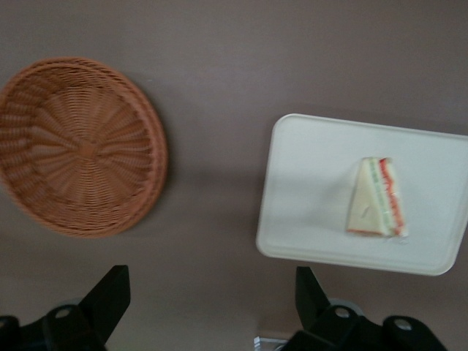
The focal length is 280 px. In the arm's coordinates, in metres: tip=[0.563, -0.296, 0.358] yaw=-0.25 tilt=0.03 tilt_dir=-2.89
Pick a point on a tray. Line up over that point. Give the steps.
Tray: pixel (307, 190)
Where the gripper would land: (232, 173)
Error right in the picture ≈ 0.136 m
Error up in the picture ≈ -0.033 m
Picture right, in the arm's axes = (cos(yaw), sin(yaw)) = (cos(-0.25), sin(-0.25)) = (0.969, -0.247)
Picture up, in the arm's axes = (-sin(yaw), cos(yaw)) = (0.247, 0.969)
Move = error right · picture right + error up · picture up = 0.136 · (0.969, -0.247) + (-0.033) · (0.247, 0.969) = (0.124, -0.066) m
Target = tip + move = (0.563, -0.296) + (0.124, -0.066) = (0.687, -0.362) m
Distance to move = √(0.124² + (-0.066)²) = 0.140 m
Already lined up (within 0.02 m)? 0.140 ≥ 0.02, so no
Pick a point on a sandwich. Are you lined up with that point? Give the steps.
Sandwich: pixel (376, 198)
Where the gripper would land: (232, 173)
Error right in the picture ≈ 0.233 m
Error up in the picture ≈ -0.032 m
Picture right, in the arm's axes = (cos(yaw), sin(yaw)) = (cos(-0.25), sin(-0.25)) = (0.969, -0.247)
Picture up, in the arm's axes = (-sin(yaw), cos(yaw)) = (0.247, 0.969)
Move = error right · picture right + error up · picture up = 0.233 · (0.969, -0.247) + (-0.032) · (0.247, 0.969) = (0.218, -0.089) m
Target = tip + move = (0.563, -0.296) + (0.218, -0.089) = (0.781, -0.385) m
Distance to move = √(0.218² + (-0.089)²) = 0.235 m
Lined up (within 0.02 m)? 0.235 ≥ 0.02, so no
